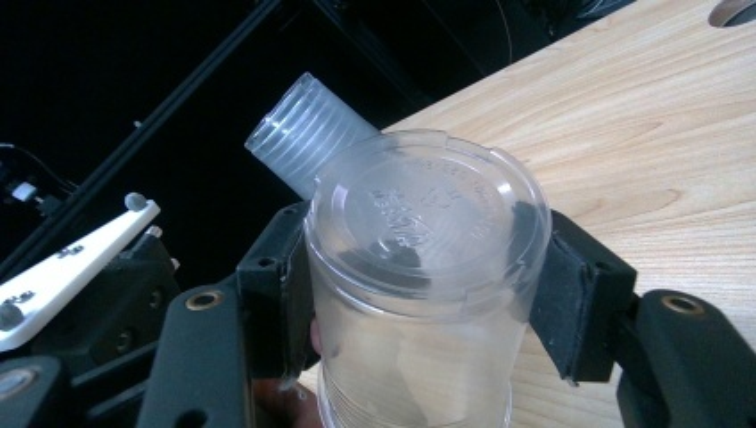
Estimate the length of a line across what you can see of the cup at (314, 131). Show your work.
Actual size ≈ 4.9 cm
Opposite edges: (277, 175), (341, 101)
Apparent size = √((341 - 277)² + (175 - 101)²) = 98 px
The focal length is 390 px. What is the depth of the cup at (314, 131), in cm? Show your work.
Distance = focal length × actual size / apparent size = 390 × 4.9 / 98 = 19.5 cm
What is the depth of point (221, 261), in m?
1.212
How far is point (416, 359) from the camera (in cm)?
7.6
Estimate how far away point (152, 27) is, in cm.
107.7
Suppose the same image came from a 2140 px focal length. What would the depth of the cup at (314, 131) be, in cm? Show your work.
Distance = focal length × actual size / apparent size = 2140 × 4.9 / 98 = 107.0 cm
